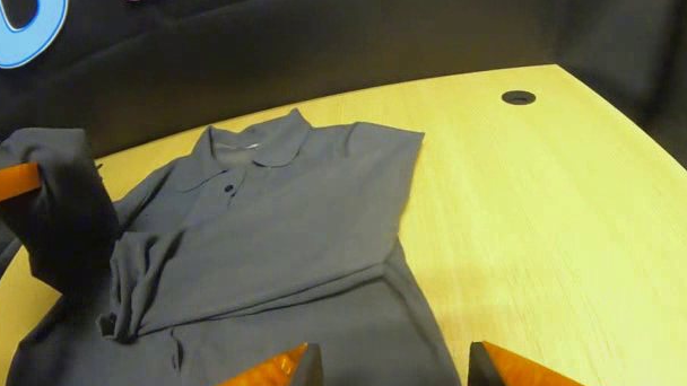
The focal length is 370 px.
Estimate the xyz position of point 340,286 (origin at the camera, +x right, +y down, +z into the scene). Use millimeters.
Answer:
(-3, 86, 286)

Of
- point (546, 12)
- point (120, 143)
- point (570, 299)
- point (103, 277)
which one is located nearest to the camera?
point (570, 299)

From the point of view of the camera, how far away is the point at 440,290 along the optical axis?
26.2cm

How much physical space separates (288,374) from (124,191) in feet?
1.968

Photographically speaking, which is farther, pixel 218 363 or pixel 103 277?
pixel 103 277

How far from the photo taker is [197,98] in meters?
0.636

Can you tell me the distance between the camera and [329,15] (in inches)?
19.90

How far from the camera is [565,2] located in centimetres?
45.5

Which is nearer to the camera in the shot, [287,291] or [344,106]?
[287,291]

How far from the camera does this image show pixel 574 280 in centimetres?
22.7

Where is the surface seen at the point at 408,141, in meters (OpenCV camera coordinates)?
(0.079, -0.072, 0.434)

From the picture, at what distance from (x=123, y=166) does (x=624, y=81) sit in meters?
1.026

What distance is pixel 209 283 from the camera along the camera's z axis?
1.084ft

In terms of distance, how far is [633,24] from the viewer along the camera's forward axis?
42.4cm

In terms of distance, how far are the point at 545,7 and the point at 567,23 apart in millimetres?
62

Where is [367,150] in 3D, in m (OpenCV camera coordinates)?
(0.029, -0.059, 0.440)

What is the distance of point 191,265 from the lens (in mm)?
361

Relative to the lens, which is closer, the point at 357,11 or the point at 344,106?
the point at 357,11

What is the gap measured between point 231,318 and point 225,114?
0.500 meters

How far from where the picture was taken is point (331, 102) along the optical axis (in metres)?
0.617

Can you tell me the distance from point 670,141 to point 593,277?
532 millimetres

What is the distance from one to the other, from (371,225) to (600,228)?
20.7 centimetres

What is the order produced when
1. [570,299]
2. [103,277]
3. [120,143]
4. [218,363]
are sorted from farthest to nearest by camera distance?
[120,143], [103,277], [218,363], [570,299]
